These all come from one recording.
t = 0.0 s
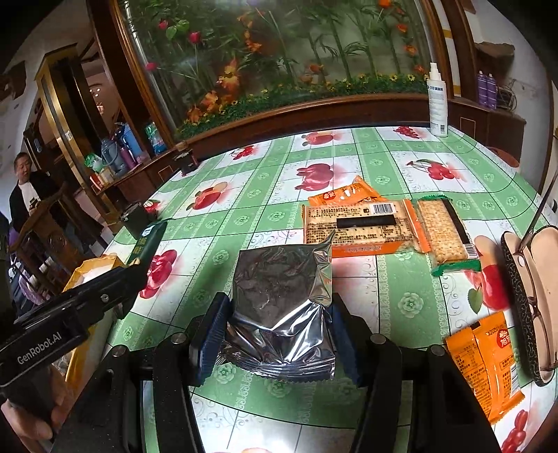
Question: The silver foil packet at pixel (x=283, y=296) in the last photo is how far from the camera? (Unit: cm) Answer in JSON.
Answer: {"estimate_cm": 10.6}

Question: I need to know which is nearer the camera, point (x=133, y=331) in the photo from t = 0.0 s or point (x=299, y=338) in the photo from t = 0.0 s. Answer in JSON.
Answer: {"estimate": "point (x=299, y=338) in the photo from t = 0.0 s"}

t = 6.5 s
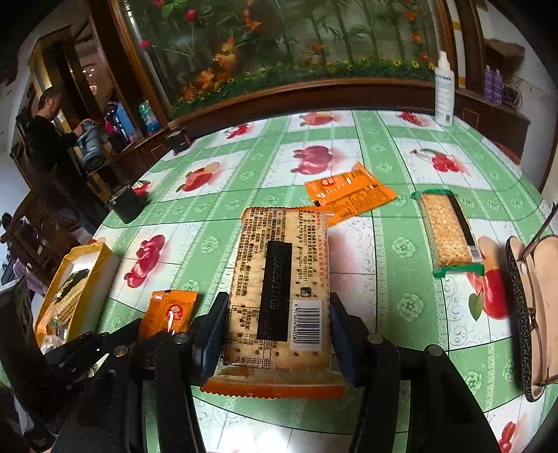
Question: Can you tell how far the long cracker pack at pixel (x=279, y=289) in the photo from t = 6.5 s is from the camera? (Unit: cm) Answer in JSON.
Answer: {"estimate_cm": 11.3}

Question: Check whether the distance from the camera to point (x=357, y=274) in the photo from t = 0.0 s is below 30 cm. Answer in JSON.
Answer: {"estimate": true}

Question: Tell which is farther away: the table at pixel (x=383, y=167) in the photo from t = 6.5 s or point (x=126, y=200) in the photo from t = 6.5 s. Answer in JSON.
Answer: {"estimate": "point (x=126, y=200) in the photo from t = 6.5 s"}

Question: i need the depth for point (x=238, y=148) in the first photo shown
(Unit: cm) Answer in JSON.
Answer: {"estimate_cm": 54.9}

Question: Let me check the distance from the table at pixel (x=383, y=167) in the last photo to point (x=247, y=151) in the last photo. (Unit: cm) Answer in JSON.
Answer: {"estimate_cm": 24.8}

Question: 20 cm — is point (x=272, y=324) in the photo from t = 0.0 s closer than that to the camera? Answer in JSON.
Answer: {"estimate": true}

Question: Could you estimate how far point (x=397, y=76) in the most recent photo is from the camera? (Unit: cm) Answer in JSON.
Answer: {"estimate_cm": 73.5}

